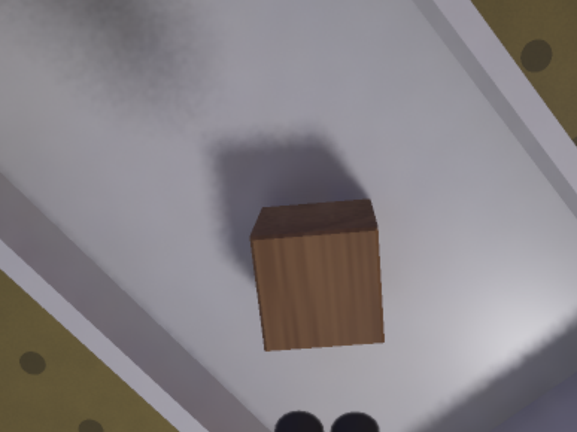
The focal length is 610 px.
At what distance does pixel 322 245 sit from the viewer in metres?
0.161

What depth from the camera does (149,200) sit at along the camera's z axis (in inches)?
7.74

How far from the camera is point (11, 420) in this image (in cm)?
22.4

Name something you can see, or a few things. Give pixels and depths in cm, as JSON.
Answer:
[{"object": "block", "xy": [318, 274], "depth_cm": 16.3}, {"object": "tray", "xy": [245, 99], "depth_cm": 18.7}]

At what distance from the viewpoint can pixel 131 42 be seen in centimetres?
18.5

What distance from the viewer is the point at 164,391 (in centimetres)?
18.3

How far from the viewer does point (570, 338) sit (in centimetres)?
19.9

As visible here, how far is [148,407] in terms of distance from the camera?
219 mm

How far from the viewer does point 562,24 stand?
178 mm
